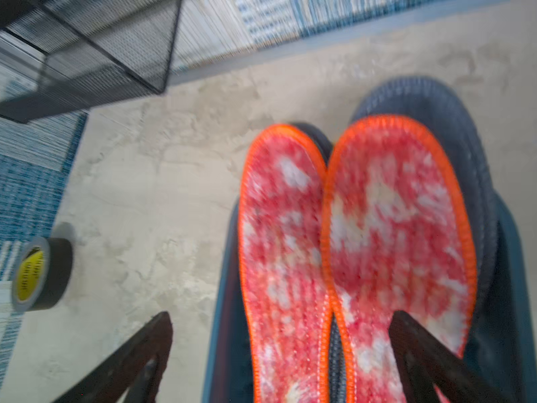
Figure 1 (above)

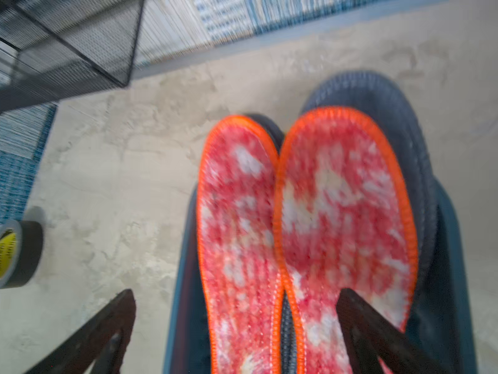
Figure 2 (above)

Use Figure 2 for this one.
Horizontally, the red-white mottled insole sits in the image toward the right.
